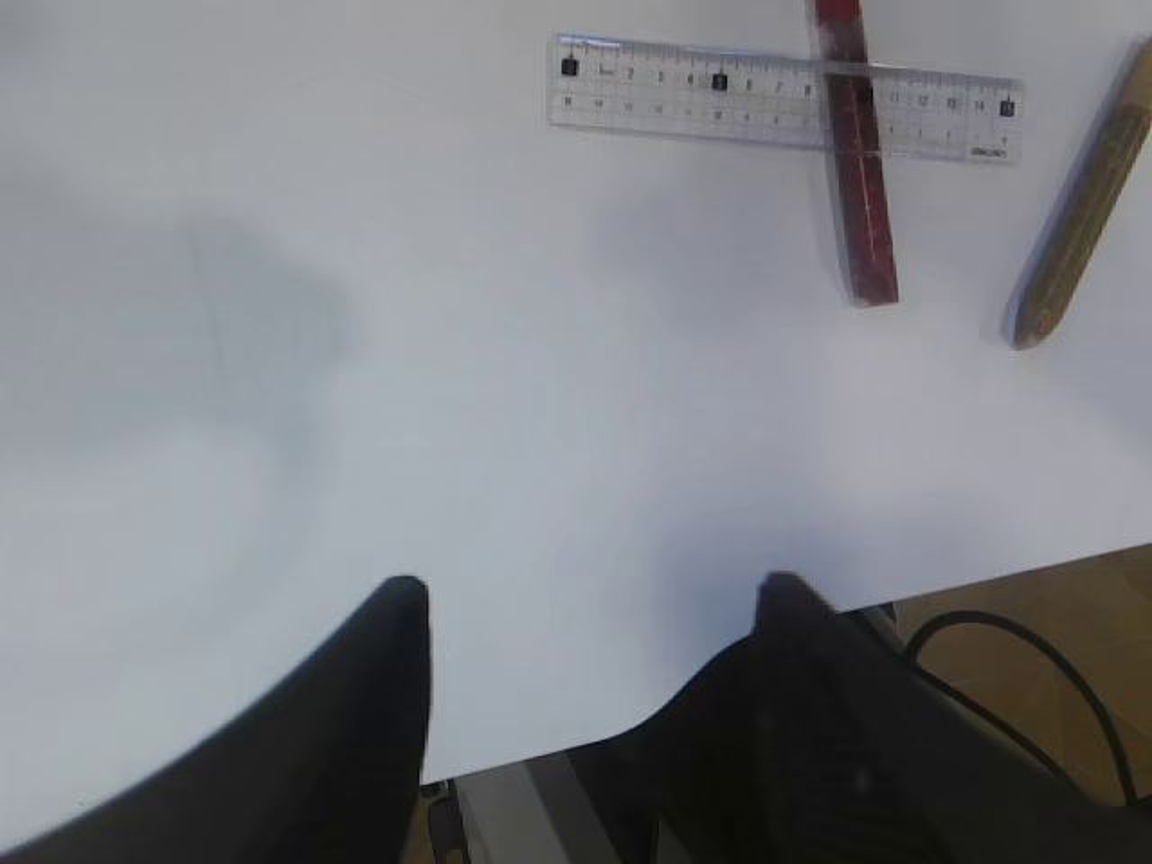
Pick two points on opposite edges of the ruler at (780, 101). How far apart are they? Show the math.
Real size: about 16.4 cm
Edge pixels: (550, 79), (1021, 124)
Size in the image = sqrt((1021 - 550)^2 + (124 - 79)^2) = 473 px
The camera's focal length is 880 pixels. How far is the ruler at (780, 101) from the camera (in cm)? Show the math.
Distance from the camera = focal length * real size / size in the image = 880 * 16.4 / 473 = 30.5 cm
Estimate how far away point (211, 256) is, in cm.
27.5
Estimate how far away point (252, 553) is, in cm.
28.2
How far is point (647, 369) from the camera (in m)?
0.307
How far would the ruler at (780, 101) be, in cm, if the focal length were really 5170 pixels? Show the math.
Distance from the camera = focal length * real size / size in the image = 5170 * 16.4 / 473 = 179.3 cm
